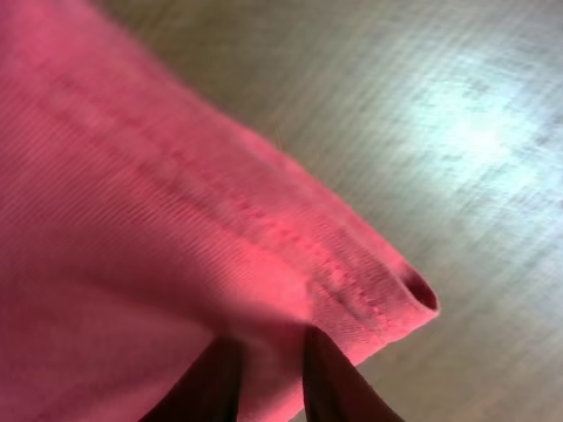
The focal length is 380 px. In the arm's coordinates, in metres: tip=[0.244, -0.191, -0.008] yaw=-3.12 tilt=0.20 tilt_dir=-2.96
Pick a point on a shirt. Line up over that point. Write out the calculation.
Shirt: pixel (75, 211)
Where the gripper would land: (269, 346)
Gap right in the image ≈ -0.040 m
Gap up in the image ≈ 0.039 m
Image right, in the arm's axes = (cos(yaw), sin(yaw)) = (cos(-3.12), sin(-3.12)) = (-1.000, -0.022)
Image up, in the arm's axes = (-sin(yaw), cos(yaw)) = (0.022, -1.000)
Move = gap right × image right + gap up × image up = -0.040 × (-1.000, -0.022) + 0.039 × (0.022, -1.000) = (0.041, -0.038) m
New position = tip + move = (0.244, -0.191) + (0.041, -0.038) = (0.285, -0.229) m
Distance to move = √(0.041² + (-0.038)²) = 0.056 m
Already lined up (within 0.02 m)? 0.056 ≥ 0.02, so no
